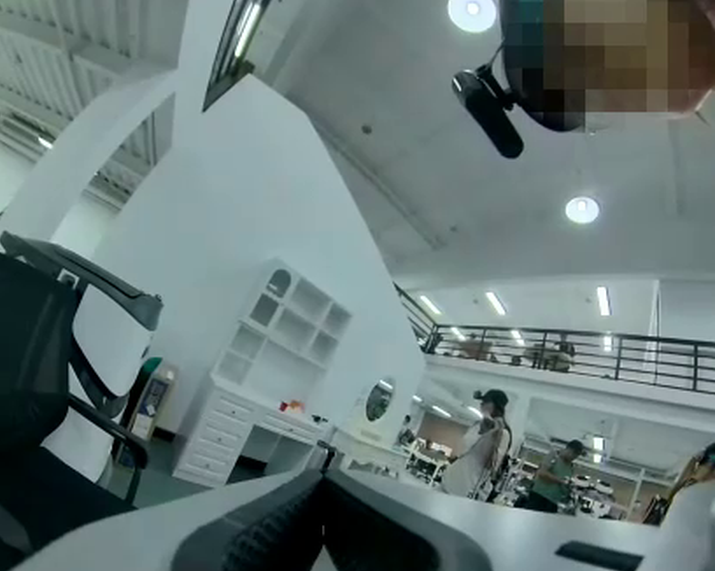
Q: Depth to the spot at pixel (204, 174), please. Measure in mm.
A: Somewhere near 2103 millimeters.
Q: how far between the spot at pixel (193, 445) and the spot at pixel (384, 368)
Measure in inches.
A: It's about 89.5 inches.
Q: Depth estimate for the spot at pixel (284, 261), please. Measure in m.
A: I'd say 2.270 meters.
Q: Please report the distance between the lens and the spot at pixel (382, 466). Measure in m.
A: The spot at pixel (382, 466) sits about 2.450 meters away.
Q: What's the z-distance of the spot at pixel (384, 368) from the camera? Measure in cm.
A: It's roughly 309.3 centimeters from the lens.
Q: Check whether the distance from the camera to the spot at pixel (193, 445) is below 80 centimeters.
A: No.
